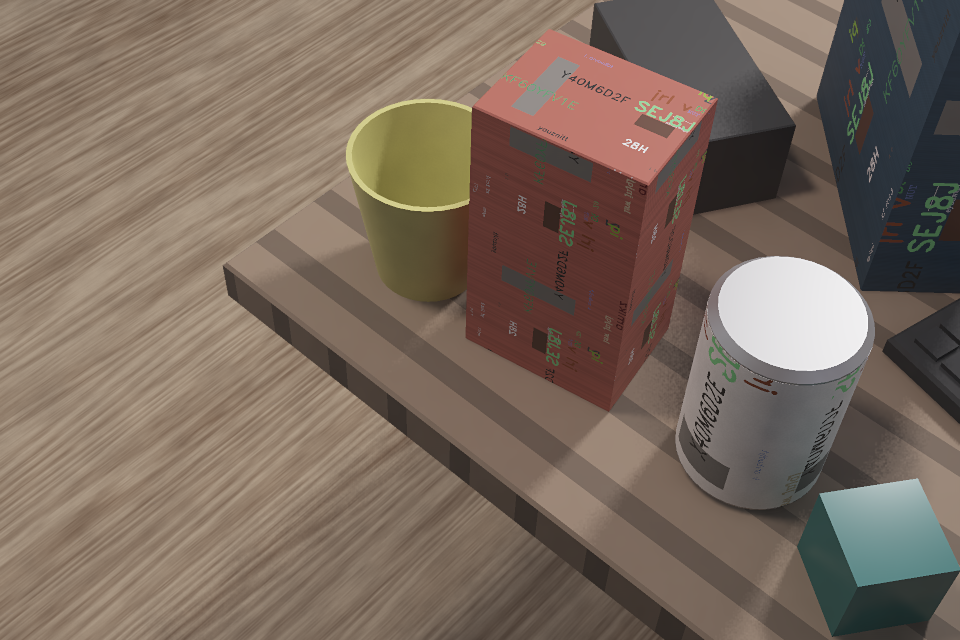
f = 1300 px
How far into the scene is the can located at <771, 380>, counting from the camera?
22.0 inches
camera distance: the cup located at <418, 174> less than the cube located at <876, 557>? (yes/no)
no
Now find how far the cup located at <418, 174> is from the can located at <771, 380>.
10.1 inches
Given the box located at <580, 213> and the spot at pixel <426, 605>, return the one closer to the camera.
the box located at <580, 213>
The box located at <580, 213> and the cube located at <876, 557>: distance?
7.8 inches
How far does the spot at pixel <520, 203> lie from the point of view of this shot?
23.7 inches
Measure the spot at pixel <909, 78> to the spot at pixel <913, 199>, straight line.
2.5 inches
